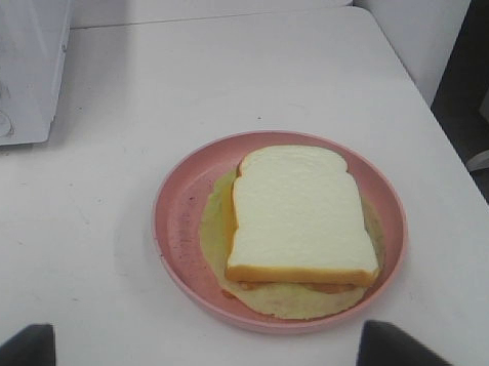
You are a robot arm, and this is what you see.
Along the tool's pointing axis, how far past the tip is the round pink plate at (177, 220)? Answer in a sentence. Looking down the gripper's axis, the fingertips are behind the round pink plate at (177, 220) by 32.0 cm.
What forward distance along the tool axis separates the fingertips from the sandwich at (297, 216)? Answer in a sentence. To be level with the sandwich at (297, 216), the gripper must still advance 26.8 cm.
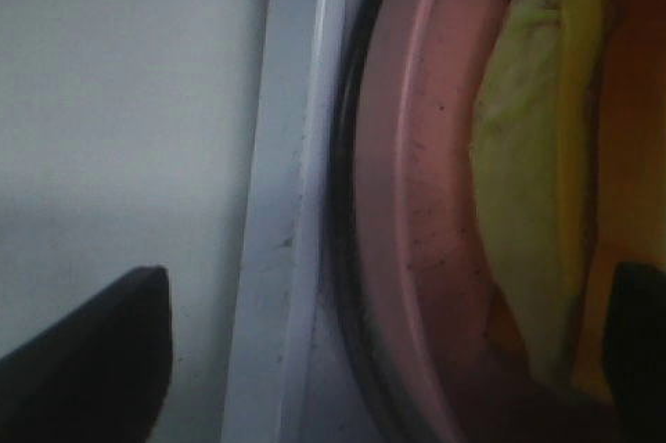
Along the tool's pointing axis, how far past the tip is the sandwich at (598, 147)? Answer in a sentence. Looking down the gripper's axis, the fingertips are behind the sandwich at (598, 147) by 7.2 cm.
